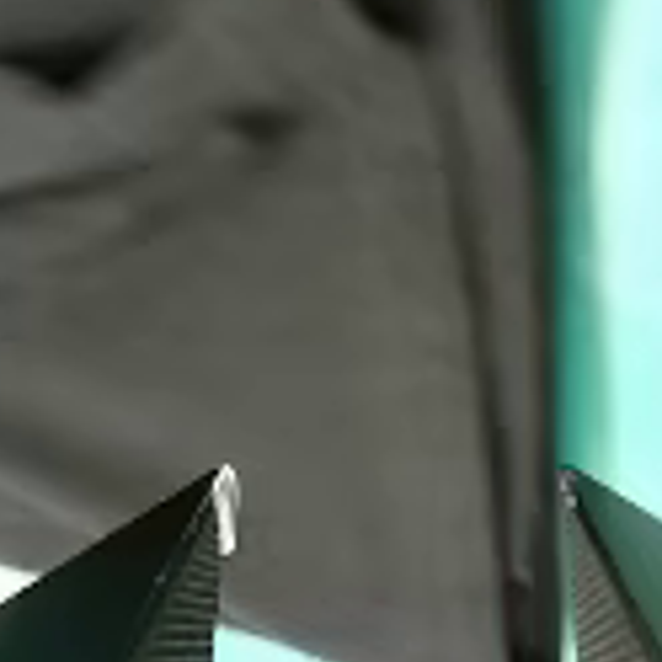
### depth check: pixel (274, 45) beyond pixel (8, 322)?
No

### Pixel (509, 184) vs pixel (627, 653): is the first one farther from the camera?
Yes

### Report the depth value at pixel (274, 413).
27.6 centimetres

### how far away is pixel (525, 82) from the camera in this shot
21.3 centimetres

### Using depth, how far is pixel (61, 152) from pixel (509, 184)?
10.1 centimetres

